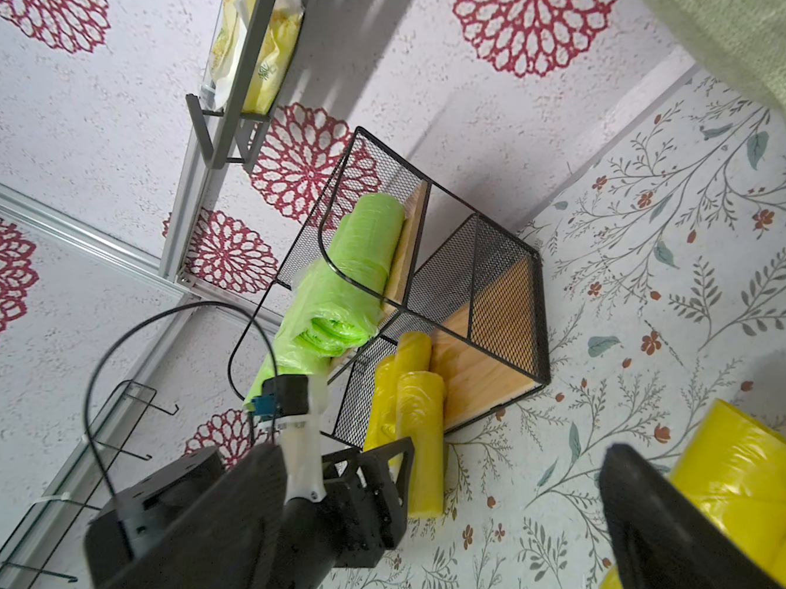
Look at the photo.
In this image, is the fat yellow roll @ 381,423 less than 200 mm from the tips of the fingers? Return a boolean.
False
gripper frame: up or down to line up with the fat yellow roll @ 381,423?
Down
